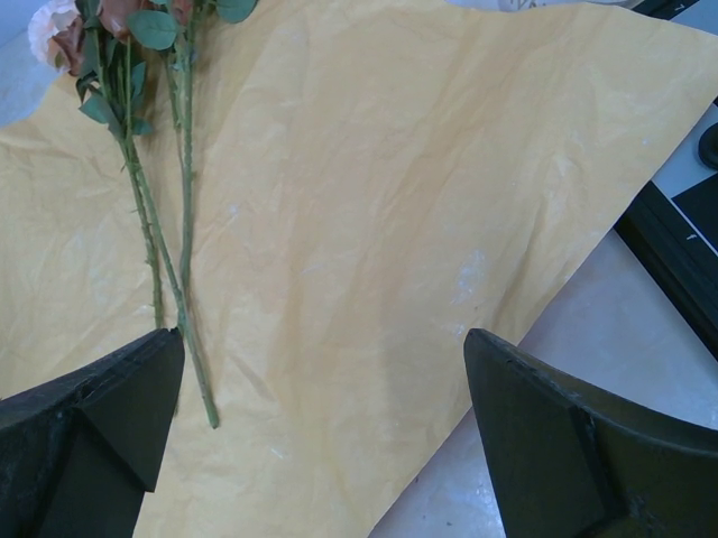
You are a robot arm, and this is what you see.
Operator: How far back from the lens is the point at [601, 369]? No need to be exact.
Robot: 23cm.
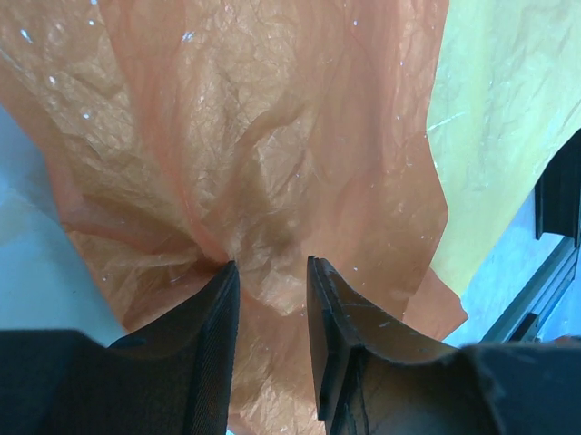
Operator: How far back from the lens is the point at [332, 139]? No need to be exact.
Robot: 16cm.
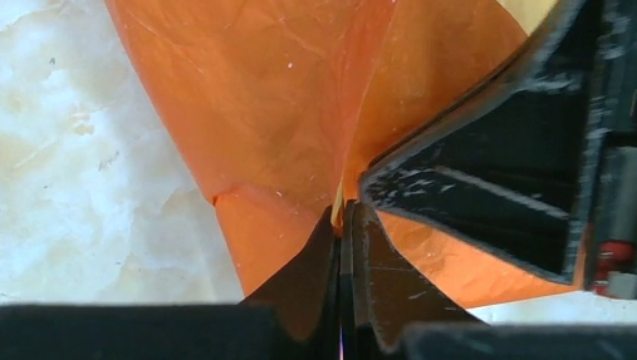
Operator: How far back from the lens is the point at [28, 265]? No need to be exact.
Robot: 22cm.
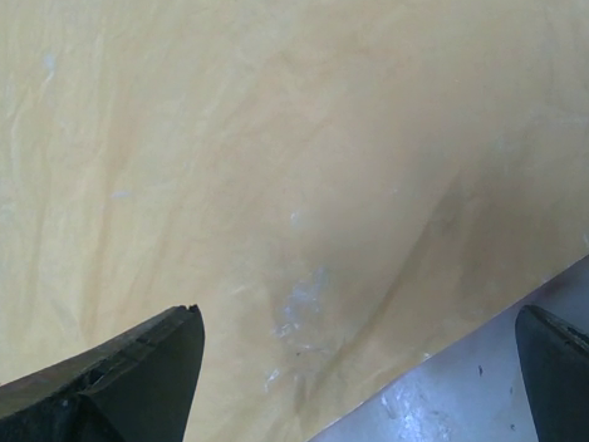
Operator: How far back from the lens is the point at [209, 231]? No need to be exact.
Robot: 22cm.
